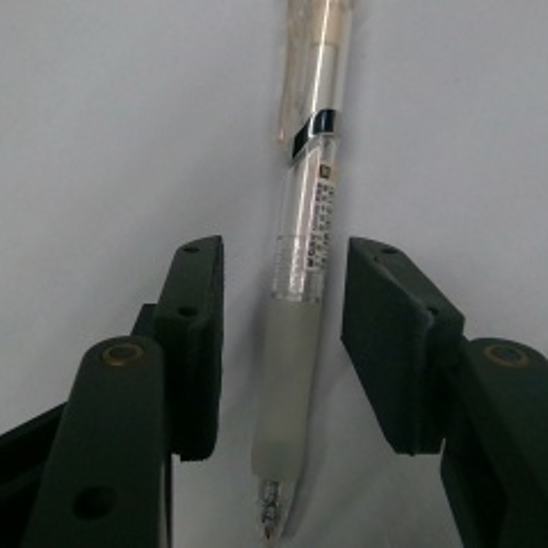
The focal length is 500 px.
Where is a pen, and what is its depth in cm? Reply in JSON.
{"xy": [272, 446], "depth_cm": 10.8}
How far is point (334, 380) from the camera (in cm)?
11.3
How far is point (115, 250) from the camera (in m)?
0.126
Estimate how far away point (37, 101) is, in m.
0.134
